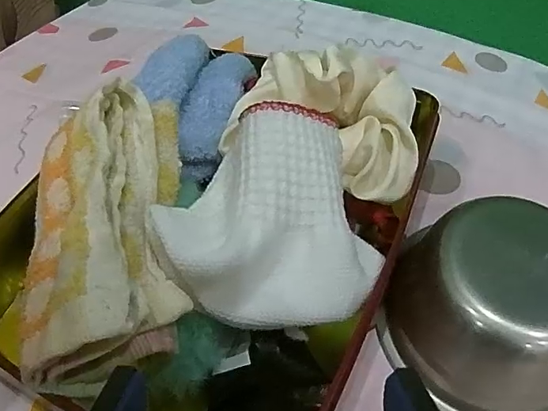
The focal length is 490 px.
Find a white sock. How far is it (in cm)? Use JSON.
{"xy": [265, 249], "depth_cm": 16.1}
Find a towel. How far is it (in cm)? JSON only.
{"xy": [98, 298], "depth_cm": 13.2}
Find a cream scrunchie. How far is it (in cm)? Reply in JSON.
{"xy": [344, 84], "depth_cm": 20.9}
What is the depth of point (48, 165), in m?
0.196
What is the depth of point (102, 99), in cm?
18.0
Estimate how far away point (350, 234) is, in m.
0.173
